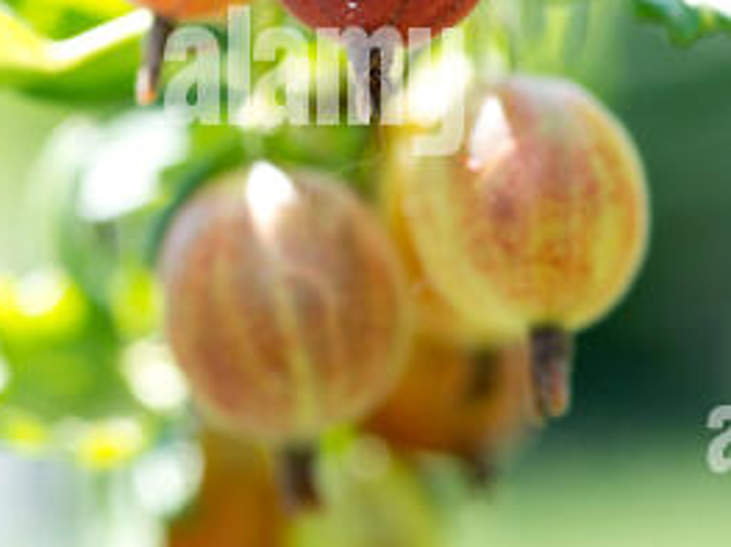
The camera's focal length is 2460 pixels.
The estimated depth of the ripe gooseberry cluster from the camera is 17 cm.
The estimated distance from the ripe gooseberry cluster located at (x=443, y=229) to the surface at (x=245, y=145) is 3 cm.
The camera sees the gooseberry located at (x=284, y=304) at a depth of 18 cm.
